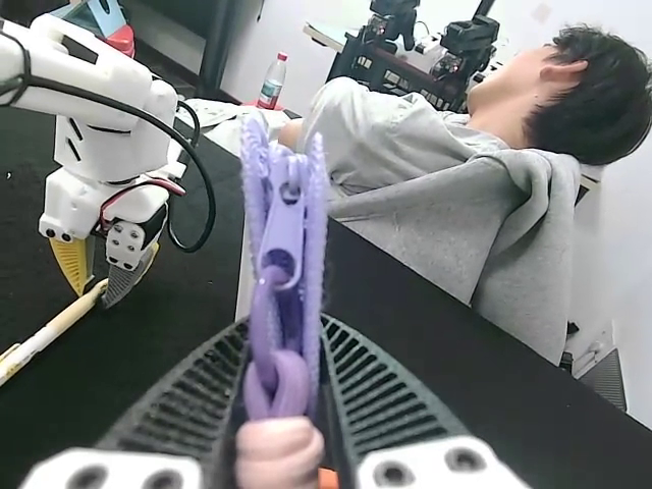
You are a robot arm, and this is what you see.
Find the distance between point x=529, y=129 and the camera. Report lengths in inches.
approximately 25.4in
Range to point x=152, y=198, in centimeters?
approximately 30.8cm
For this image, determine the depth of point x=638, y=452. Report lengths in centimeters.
approximately 42.2cm
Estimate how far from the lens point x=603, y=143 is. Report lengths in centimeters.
approximately 62.8cm
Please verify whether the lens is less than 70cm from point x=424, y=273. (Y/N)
Y
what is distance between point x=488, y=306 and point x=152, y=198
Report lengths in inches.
approximately 17.1in
